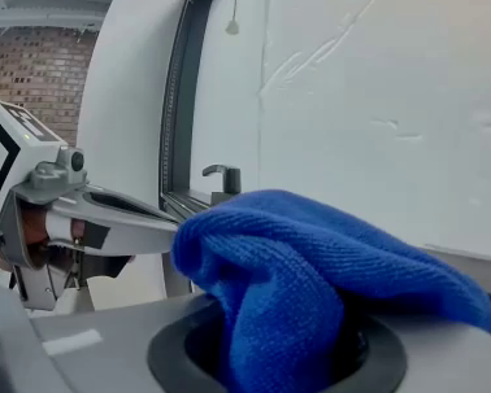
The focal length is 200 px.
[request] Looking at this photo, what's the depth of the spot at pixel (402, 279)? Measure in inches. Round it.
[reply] 2 in or so.
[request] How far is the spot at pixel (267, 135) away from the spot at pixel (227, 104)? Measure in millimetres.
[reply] roughly 176 mm
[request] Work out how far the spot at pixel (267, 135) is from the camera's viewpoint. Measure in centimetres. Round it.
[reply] Maybe 28 cm.
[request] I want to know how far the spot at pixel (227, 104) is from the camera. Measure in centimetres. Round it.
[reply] The camera is 40 cm from the spot at pixel (227, 104).
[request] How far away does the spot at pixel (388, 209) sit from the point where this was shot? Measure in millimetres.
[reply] It's about 137 mm away.
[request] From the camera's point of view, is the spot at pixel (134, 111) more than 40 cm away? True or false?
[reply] True
